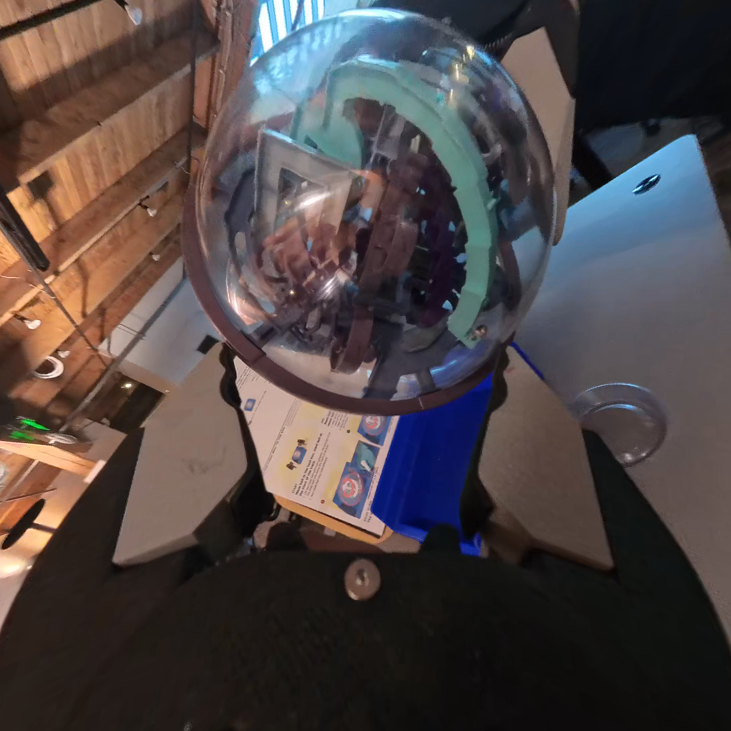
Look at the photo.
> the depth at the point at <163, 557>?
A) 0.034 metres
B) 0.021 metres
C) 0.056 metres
C)
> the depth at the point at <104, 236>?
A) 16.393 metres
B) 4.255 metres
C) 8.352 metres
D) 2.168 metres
B)
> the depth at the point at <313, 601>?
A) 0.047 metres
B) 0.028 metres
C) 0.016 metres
A)
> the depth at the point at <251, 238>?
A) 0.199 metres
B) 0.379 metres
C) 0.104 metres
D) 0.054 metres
C)
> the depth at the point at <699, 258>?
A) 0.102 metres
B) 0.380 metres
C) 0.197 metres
B)
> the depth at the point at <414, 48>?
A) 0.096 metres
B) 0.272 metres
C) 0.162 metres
A)
